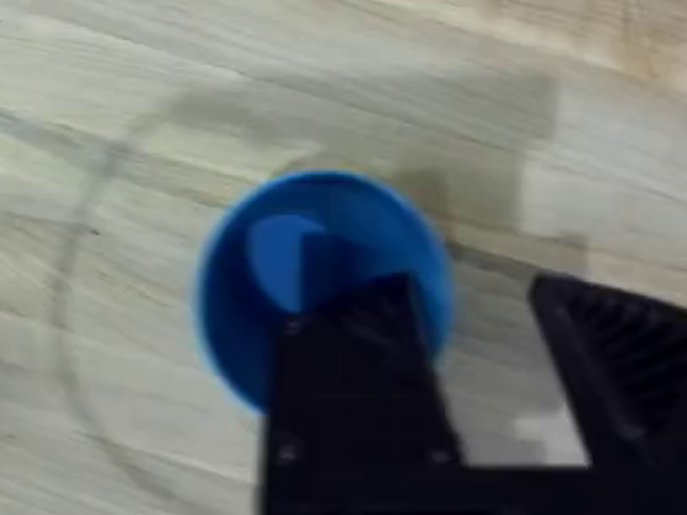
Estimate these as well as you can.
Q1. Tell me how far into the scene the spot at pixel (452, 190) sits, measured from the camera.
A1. 10.9in

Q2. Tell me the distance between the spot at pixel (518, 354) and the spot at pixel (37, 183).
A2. 9.3in

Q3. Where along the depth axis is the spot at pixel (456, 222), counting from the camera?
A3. 10.9in

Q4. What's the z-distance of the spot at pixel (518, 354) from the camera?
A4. 11.1in

